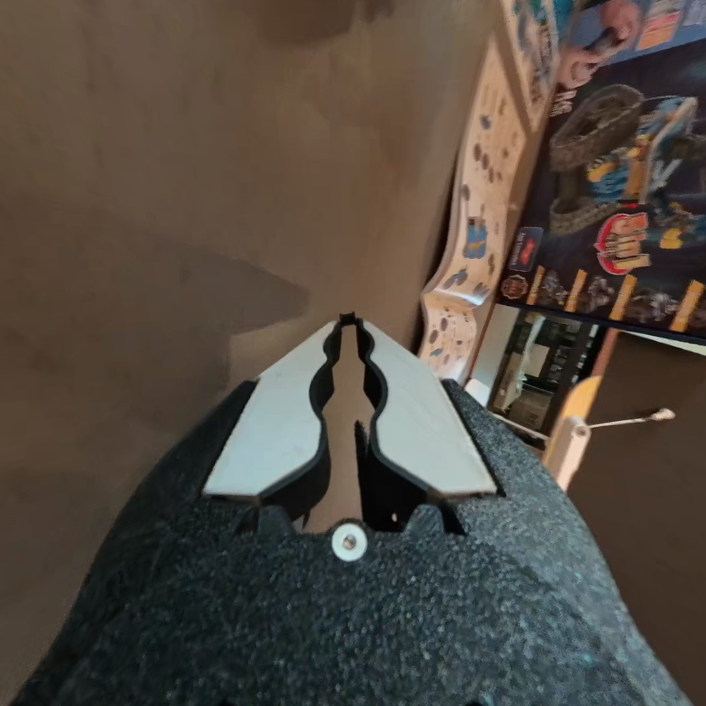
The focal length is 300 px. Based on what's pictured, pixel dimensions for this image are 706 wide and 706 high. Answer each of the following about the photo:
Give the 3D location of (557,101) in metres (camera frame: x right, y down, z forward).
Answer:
(0.235, -0.290, 0.341)

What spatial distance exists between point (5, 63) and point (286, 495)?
11.6 cm

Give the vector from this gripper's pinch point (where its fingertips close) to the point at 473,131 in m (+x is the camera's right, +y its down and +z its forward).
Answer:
(0.091, -0.152, 0.071)

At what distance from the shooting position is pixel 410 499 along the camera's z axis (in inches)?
2.69

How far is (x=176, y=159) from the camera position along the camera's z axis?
9.5cm

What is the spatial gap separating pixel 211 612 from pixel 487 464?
0.194 feet

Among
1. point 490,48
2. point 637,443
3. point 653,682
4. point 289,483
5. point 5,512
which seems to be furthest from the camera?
point 637,443

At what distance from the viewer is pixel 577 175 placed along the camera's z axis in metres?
0.334

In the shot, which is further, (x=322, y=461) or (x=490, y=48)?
(x=490, y=48)

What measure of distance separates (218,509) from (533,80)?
0.426 meters

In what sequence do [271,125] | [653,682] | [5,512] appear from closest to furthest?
1. [653,682]
2. [5,512]
3. [271,125]

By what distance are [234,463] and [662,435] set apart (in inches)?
17.14

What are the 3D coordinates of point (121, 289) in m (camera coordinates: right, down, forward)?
(-0.073, -0.020, 0.094)

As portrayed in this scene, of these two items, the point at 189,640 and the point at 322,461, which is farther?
the point at 322,461

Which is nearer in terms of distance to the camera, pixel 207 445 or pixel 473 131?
pixel 207 445

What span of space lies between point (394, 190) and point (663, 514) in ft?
1.369

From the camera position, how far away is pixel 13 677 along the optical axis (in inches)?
4.03

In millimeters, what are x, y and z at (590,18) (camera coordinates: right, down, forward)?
(252, -355, 315)

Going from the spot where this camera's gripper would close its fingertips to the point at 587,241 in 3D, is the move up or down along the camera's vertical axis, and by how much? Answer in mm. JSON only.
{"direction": "up", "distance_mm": 110}

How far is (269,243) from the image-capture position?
128mm

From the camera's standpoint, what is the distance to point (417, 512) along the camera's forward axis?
0.059 metres

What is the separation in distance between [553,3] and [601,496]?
48.5 centimetres

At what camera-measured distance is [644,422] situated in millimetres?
319

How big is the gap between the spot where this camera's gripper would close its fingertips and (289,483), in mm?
98

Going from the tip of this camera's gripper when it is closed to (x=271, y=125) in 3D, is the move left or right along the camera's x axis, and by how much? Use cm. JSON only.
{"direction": "left", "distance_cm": 3.1}

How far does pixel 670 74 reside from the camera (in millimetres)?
279

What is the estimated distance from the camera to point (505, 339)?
0.521 metres
